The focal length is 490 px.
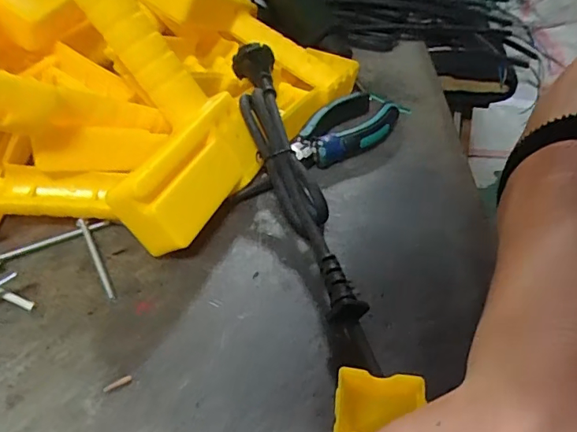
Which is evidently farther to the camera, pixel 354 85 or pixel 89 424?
pixel 354 85

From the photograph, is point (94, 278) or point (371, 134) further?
point (371, 134)

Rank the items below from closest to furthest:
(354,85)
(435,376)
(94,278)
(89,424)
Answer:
(89,424) < (435,376) < (94,278) < (354,85)

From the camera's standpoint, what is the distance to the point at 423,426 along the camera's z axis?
0.138m

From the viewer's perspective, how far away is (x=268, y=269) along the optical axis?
11.02 inches

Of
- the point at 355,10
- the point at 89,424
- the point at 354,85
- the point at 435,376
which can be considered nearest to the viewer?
the point at 89,424

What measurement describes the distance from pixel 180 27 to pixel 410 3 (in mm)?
286

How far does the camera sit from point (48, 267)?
275 millimetres

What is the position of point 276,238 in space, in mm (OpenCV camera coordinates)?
(-7, 13, 301)

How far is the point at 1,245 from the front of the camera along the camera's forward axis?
286 millimetres

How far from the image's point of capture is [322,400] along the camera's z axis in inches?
8.82

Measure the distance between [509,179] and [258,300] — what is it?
140mm

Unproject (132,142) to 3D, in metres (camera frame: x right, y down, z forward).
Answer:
(-0.094, -0.044, 0.298)

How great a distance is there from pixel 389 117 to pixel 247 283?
0.625 feet

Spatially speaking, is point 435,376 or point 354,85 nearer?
point 435,376

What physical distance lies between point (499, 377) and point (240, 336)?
13.3 cm

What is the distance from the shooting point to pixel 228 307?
0.260 meters

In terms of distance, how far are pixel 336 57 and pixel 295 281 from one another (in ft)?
0.737

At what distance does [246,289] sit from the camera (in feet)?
0.884

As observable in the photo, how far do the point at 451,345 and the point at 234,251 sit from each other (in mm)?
130

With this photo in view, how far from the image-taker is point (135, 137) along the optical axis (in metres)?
0.298

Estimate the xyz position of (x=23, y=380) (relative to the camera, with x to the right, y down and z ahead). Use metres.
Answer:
(-0.121, 0.075, 0.227)

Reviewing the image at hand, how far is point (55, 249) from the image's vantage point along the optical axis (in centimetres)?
28.6
